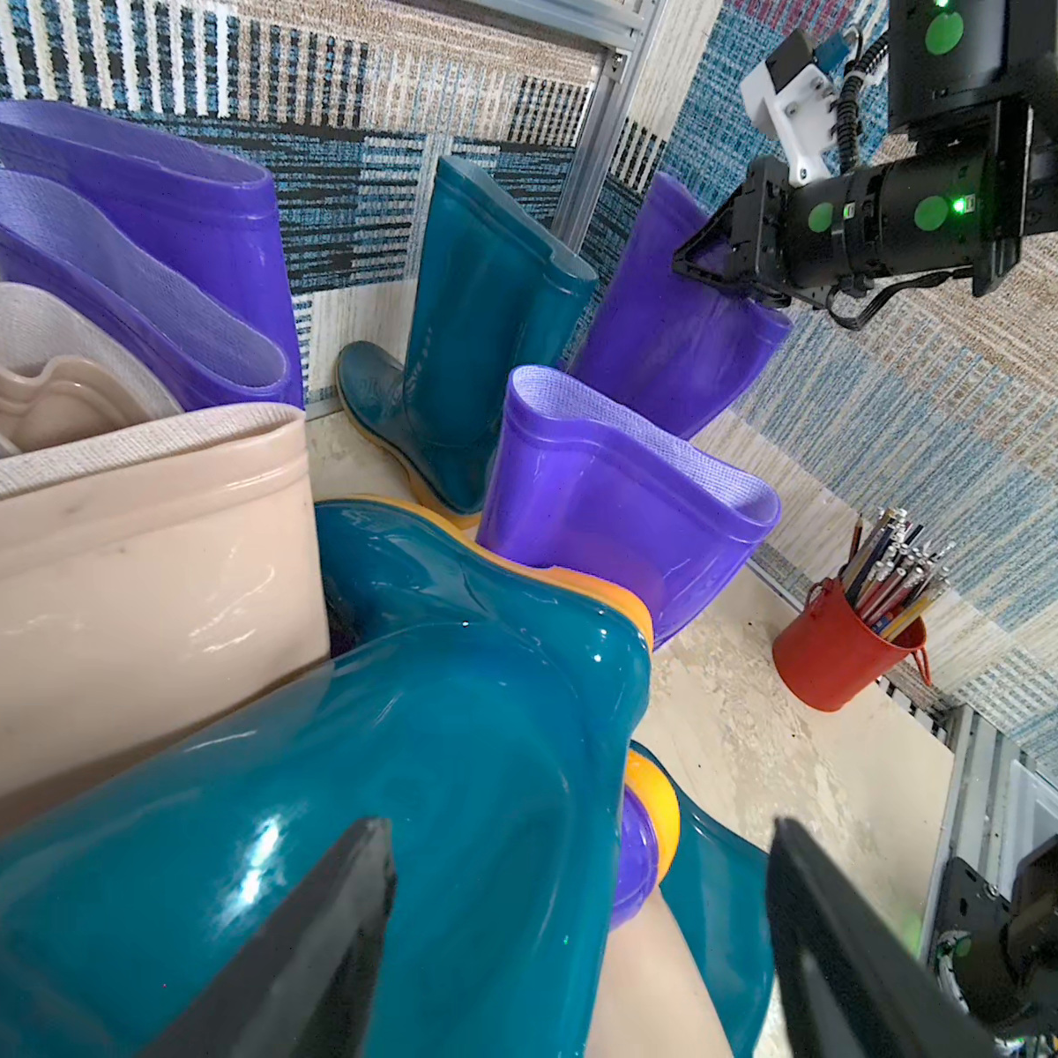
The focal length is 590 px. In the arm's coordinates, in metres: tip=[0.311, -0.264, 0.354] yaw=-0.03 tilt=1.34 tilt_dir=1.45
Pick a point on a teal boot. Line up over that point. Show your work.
Teal boot: pixel (502, 284)
Spot straight below the gripper: (474, 981)
Offset right in the picture ≈ -0.032 m (as if seen from straight overhead; perspective puts the point's pixel right of the landing spot)
Offset up in the picture ≈ 0.430 m
Picture right, in the arm's axes = (cos(yaw), sin(yaw)) = (cos(-0.03), sin(-0.03)) = (1.000, -0.030)
Picture up, in the arm's axes = (-sin(yaw), cos(yaw)) = (0.030, 1.000)
Move = offset right × picture right + offset up × picture up = -0.032 × (1.000, -0.030) + 0.430 × (0.030, 1.000) = (-0.019, 0.431) m
Goal = tip + move = (0.311, -0.264) + (-0.019, 0.431) = (0.292, 0.167) m
Length of the move = √((-0.019)² + 0.431²) = 0.431 m
Already lined up (within 0.02 m)? 0.431 ≥ 0.02, so no
